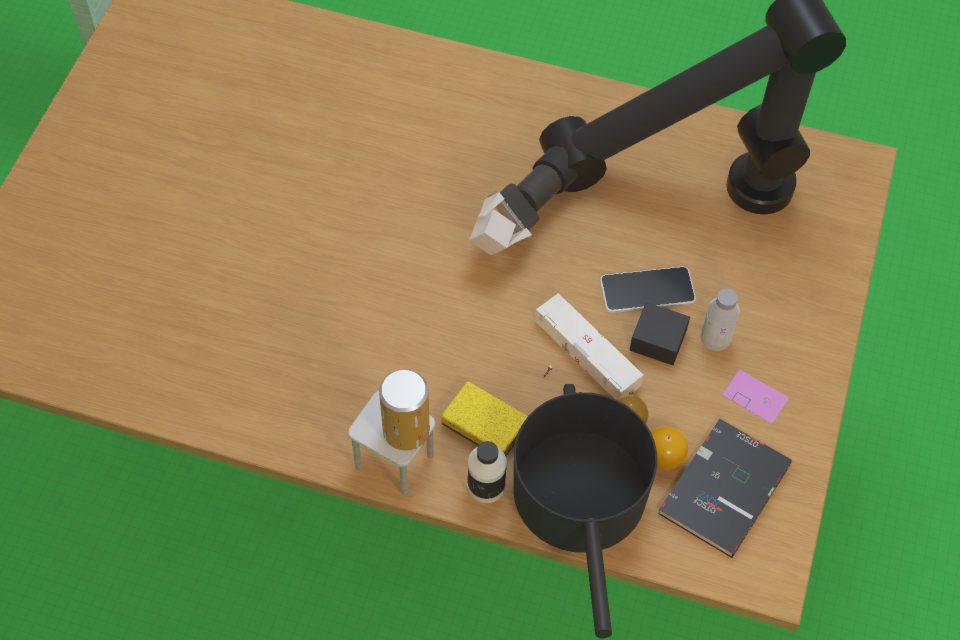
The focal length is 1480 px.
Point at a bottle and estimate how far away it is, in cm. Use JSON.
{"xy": [720, 320], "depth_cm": 220.2}
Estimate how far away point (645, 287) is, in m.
2.323
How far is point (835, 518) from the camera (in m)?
2.987
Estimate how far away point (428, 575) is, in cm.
291.3
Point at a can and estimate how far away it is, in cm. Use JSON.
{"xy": [404, 409], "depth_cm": 195.5}
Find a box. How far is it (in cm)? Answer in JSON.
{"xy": [659, 333], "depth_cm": 224.0}
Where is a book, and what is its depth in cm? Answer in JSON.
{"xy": [725, 487], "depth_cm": 213.6}
